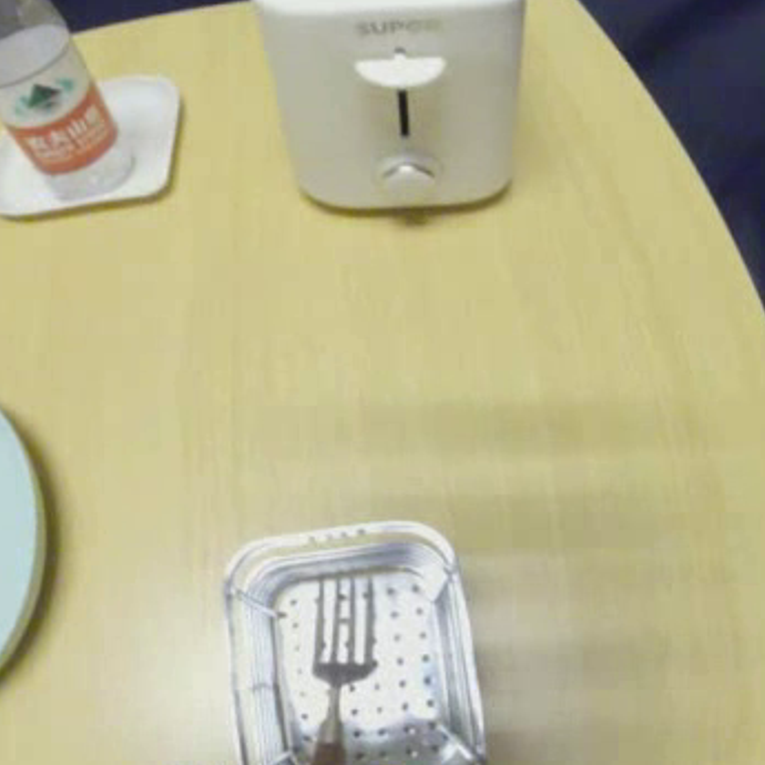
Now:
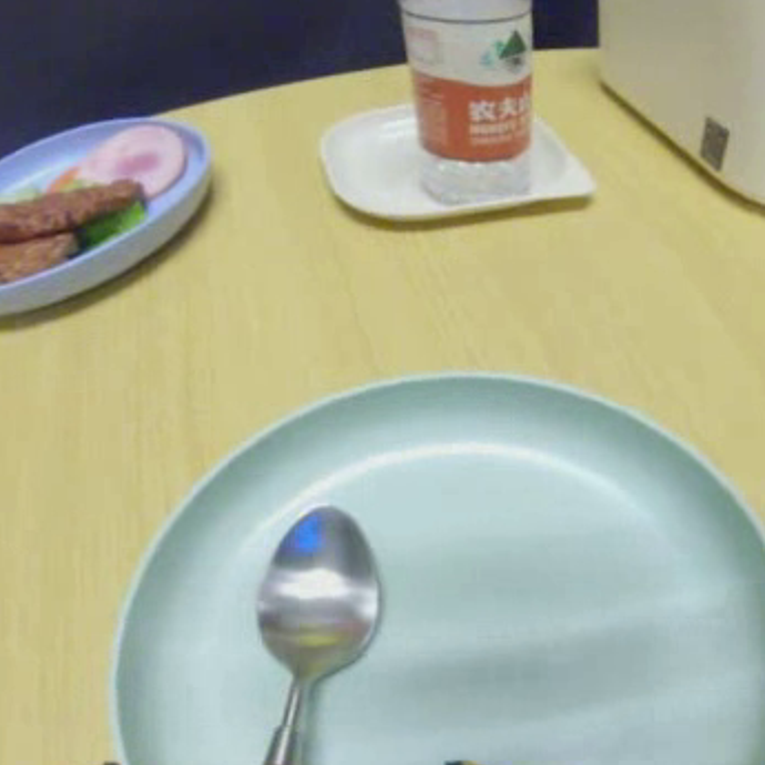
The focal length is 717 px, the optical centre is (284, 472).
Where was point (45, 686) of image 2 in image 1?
out of view
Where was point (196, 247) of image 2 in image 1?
out of view
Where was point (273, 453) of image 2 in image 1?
out of view
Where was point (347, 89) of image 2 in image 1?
[90, 47]
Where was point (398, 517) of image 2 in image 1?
out of view
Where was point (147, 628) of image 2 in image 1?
out of view
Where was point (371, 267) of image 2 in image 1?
out of view
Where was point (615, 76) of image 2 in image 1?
hidden
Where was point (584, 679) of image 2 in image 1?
out of view
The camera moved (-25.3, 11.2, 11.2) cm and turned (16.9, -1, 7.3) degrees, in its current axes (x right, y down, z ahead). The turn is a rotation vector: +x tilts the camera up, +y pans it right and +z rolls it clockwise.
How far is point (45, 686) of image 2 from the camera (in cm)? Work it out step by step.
In image 1: out of view, so can't triangulate
Estimated depth ≈ 23.9 cm
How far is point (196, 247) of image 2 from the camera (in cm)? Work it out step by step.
In image 1: out of view, so can't triangulate
Estimated depth ≈ 38.9 cm
